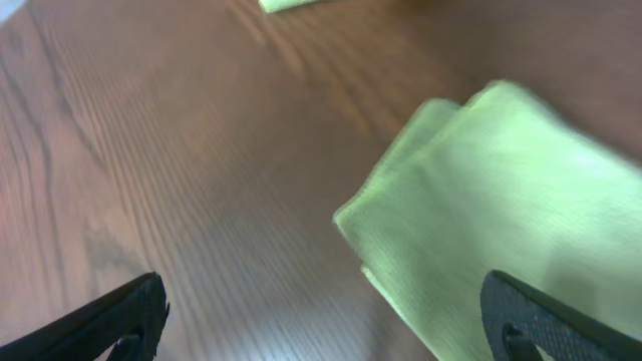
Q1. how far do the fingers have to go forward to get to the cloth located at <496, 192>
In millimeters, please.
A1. About 86 mm

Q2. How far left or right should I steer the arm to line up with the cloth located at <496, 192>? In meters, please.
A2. Right by 0.096 m

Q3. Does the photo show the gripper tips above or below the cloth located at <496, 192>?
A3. Below

